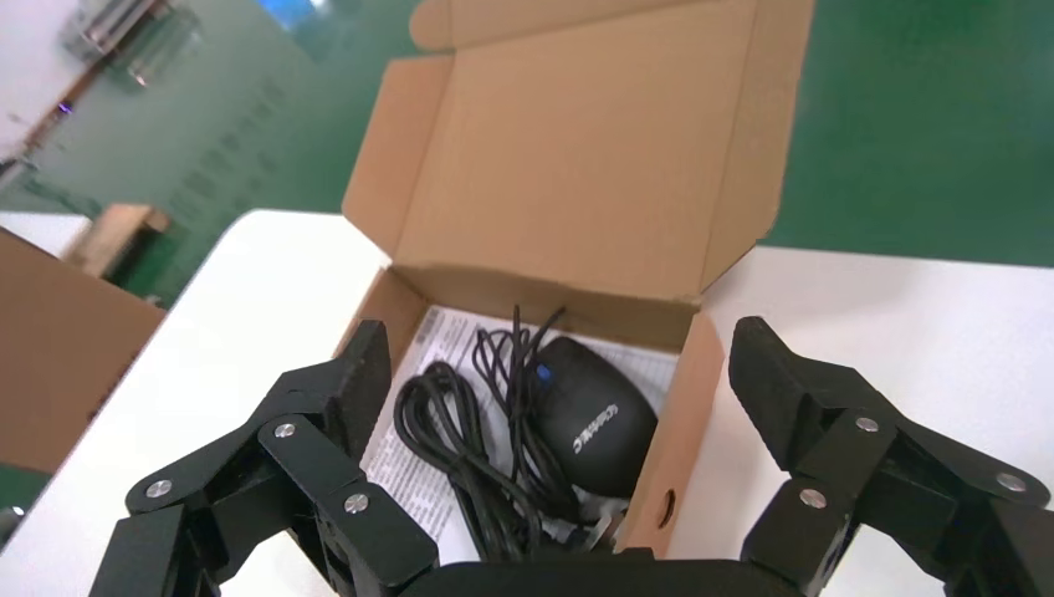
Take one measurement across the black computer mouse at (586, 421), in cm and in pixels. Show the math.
Physical size ≈ 5.0 cm
Edge pixels: (550, 447), (635, 387)
Apparent size = sqrt((635 - 550)^2 + (447 - 387)^2) = 104 px
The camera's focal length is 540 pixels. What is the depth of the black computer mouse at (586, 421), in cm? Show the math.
Distance from the camera = focal length * physical size / apparent size = 540 * 5.0 / 104 = 26.0 cm
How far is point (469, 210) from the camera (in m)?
0.341
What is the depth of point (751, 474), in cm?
24.2
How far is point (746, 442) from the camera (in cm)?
24.9
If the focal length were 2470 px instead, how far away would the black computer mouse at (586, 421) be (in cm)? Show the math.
Distance from the camera = focal length * physical size / apparent size = 2470 * 5.0 / 104 = 118.8 cm
